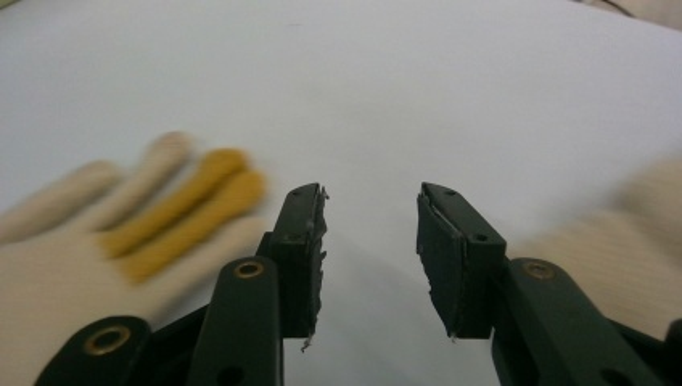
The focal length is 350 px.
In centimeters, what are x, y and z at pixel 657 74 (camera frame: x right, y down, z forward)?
(18.0, -6.8, 19.7)

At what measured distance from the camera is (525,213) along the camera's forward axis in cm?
15.3

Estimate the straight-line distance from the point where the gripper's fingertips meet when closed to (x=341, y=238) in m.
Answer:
0.038

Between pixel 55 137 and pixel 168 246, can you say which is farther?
pixel 55 137

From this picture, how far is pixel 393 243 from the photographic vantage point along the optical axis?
0.480 feet

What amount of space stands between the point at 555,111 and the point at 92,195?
0.761 feet

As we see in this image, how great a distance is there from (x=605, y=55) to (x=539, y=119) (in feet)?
0.242

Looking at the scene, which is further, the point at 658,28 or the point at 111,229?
the point at 658,28

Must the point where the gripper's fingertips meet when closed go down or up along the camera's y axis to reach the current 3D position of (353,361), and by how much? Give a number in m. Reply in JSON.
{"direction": "down", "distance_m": 0.051}

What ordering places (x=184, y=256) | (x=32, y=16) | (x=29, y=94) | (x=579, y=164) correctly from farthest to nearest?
(x=32, y=16) > (x=29, y=94) > (x=579, y=164) > (x=184, y=256)

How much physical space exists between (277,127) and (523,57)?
153mm

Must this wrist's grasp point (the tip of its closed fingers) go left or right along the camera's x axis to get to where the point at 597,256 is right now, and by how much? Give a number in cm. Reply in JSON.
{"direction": "right", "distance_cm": 9.7}

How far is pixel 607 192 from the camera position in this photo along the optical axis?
6.27 inches

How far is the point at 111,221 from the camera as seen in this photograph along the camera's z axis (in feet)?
0.491

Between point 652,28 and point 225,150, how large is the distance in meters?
0.269

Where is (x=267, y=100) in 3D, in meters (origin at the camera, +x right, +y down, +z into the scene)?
(-0.040, -0.052, 0.196)

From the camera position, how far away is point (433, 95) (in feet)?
0.634

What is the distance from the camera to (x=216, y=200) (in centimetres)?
15.3

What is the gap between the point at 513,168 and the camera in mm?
166

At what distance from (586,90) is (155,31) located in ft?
0.891

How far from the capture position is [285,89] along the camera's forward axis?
20.0 cm

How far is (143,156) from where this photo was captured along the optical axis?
0.174 metres

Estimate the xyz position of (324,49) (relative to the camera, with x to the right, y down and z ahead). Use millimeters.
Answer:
(-10, -91, 219)

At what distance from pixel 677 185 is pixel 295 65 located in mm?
203

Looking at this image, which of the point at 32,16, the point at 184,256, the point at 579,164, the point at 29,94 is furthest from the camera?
the point at 32,16

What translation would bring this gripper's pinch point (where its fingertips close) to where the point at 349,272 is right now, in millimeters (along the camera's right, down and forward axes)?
(-5, 23, 28)

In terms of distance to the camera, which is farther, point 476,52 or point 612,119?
point 476,52
